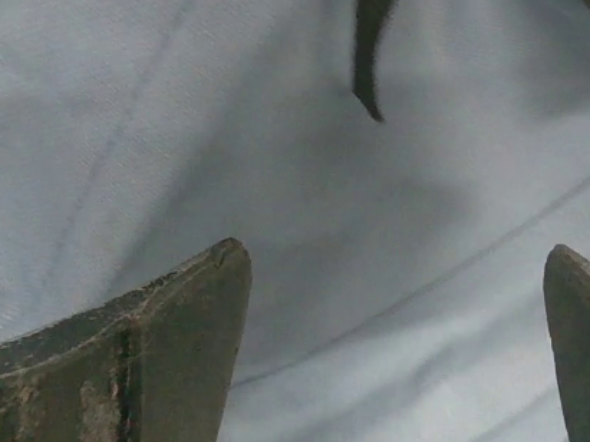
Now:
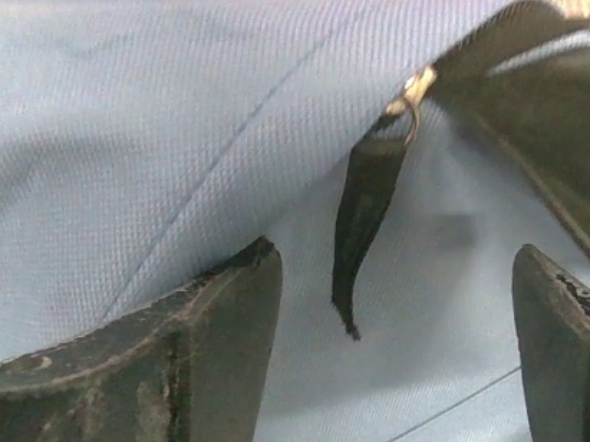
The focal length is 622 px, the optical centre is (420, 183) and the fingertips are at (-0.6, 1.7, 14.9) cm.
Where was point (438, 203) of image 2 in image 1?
[453, 16]
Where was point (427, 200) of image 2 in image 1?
[441, 13]
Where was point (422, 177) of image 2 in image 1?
out of view
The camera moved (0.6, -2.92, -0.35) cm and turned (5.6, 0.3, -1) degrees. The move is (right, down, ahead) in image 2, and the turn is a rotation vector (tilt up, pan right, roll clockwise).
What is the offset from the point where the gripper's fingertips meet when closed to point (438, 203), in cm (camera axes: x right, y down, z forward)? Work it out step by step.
Same point in image 1: (453, 16)
Lens distortion: small
Corrected for the turn = (453, 16) rotated by (-5.6, -0.3, 1) degrees = (451, 80)
Disparity in y = 80 - 203 = -123 px
Pixels from centre = 80 - 183 = -103 px
Depth = (focal length * move down - pixels from centre * move ahead) / disparity = (622 * (-2.92) - (-103) * (-0.35)) / (-123) = (-1816.24 - 36.05) / (-123) = -1852.29 / (-123) = 15.1 cm
Right of the camera = (x - centre x) * depth / focal length = (438 - 420) * 15.1 / 622 = 0.4 cm
Down from the camera = (y - centre y) * depth / focal length = (203 - 183) * 15.1 / 622 = 0.5 cm
From the fingertips = (right, down, depth) - fingertips = (0.4, 0.5, 15.1) - (-0.6, 1.7, 14.9) = (1.0, -1.2, 0.2) cm
If I closed now, would that point be between the fingertips? maybe
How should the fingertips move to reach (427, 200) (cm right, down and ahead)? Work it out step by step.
Same point in image 1: (441, 13)
Lens distortion: small
Corrected for the turn = (441, 13) rotated by (-5.6, -0.3, 1) degrees = (440, 77)
Disparity in y = 77 - 200 = -123 px
Pixels from centre = 77 - 183 = -106 px
Depth = (focal length * move down - pixels from centre * move ahead) / disparity = (622 * (-2.92) - (-106) * (-0.35)) / (-123) = (-1816.24 - 37.1) / (-123) = -1853.34 / (-123) = 15.1 cm
Right of the camera = (x - centre x) * depth / focal length = (427 - 420) * 15.1 / 622 = 0.2 cm
Down from the camera = (y - centre y) * depth / focal length = (200 - 183) * 15.1 / 622 = 0.4 cm
From the fingertips = (right, down, depth) - fingertips = (0.2, 0.4, 15.1) - (-0.6, 1.7, 14.9) = (0.8, -1.3, 0.2) cm
If I closed now, would that point be between the fingertips? maybe
